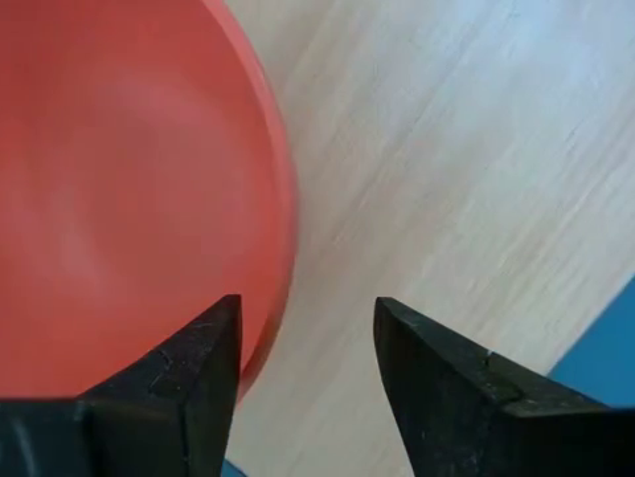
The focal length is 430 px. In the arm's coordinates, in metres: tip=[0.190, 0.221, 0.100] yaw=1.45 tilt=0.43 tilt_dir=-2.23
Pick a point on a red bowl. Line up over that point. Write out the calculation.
Red bowl: at (69, 194)
Spot straight below the gripper: (356, 266)
Offset right in the image: about -0.108 m
Offset up in the image: about 0.028 m
Image right, in the arm's axes = (cos(yaw), sin(yaw)) = (cos(1.45), sin(1.45)) = (0.121, 0.993)
Image up, in the arm's axes = (-sin(yaw), cos(yaw)) = (-0.993, 0.121)
Move = offset right * image right + offset up * image up = -0.108 * (0.121, 0.993) + 0.028 * (-0.993, 0.121) = (-0.041, -0.104) m
Goal = tip + move = (0.190, 0.221) + (-0.041, -0.104) = (0.149, 0.117) m
Distance to move = sqrt((-0.041)^2 + (-0.104)^2) = 0.112 m
Lined up already (within 0.02 m)? 0.112 >= 0.02, so no
